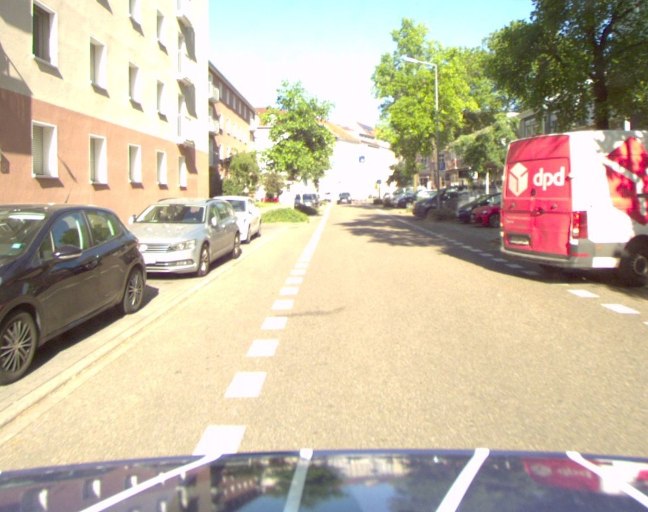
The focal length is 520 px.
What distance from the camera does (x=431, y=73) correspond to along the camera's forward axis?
38.7 m

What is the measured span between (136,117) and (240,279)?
10.1 meters

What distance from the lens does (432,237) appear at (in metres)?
19.8

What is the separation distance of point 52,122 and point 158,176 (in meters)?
7.65

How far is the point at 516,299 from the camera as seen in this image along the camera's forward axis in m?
8.46

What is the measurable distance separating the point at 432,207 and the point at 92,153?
19.5 metres

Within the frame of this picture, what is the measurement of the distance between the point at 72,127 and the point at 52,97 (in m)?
1.10

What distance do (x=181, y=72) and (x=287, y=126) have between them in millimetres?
6527

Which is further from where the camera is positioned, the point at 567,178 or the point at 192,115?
the point at 192,115

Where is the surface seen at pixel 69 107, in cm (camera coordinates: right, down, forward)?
(-673, -391, 1306)

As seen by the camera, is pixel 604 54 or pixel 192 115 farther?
pixel 192 115

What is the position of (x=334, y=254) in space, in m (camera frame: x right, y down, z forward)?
(0.22, -0.10, 14.31)

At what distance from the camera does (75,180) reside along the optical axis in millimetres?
13532

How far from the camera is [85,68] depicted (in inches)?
540

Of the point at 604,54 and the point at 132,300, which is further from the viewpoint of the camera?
the point at 604,54

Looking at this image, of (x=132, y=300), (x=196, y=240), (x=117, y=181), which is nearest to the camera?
(x=132, y=300)

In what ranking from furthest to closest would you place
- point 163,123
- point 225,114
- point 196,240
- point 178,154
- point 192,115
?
point 225,114, point 192,115, point 178,154, point 163,123, point 196,240

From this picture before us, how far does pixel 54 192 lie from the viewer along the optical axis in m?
12.5

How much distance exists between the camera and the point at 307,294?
8763 mm

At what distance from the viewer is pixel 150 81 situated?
61.2ft

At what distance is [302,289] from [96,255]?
13.8 feet

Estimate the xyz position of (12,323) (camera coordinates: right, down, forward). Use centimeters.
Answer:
(-261, 55, 435)

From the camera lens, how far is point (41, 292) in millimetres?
4764
